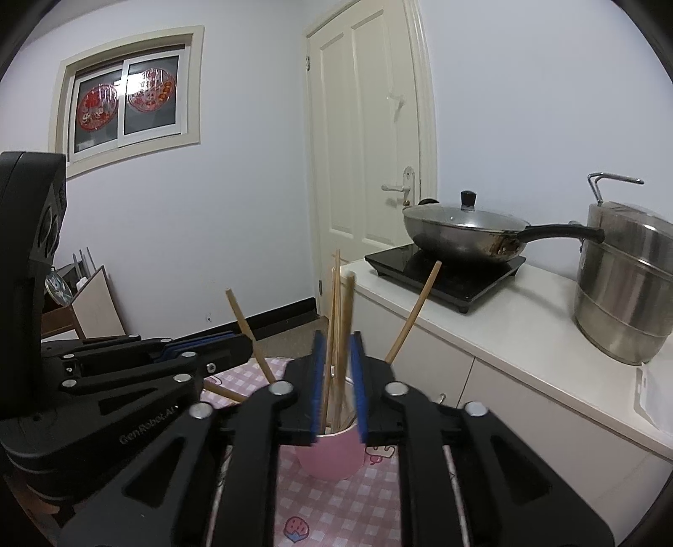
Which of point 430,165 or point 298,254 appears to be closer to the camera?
point 430,165

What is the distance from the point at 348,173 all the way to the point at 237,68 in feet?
3.316

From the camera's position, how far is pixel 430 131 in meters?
0.791

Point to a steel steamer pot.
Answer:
(623, 282)

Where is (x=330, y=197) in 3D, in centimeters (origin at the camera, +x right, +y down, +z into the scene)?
(-2.6, -44.2, 146.7)

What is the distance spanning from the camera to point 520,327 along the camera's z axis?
1.178 feet

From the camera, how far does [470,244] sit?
446mm

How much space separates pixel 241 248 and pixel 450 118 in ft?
4.387

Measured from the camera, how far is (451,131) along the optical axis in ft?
2.395

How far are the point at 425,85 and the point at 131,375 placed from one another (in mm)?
1062

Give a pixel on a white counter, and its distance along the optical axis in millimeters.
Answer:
[526, 320], 376 millimeters

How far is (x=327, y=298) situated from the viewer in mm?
1782

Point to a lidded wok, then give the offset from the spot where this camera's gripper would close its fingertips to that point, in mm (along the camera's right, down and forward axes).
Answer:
(463,227), offset (232, -121, 300)

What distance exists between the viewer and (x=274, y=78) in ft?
4.212

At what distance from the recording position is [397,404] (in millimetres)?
72

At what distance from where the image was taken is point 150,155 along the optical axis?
107.7 centimetres

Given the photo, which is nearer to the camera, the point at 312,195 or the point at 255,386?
the point at 255,386

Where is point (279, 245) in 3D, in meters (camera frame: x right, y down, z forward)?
(-0.364, -0.186, 1.681)

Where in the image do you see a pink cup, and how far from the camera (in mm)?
(330, 457), 201 mm

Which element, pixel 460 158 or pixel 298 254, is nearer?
pixel 460 158

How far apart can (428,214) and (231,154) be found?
127.3 centimetres
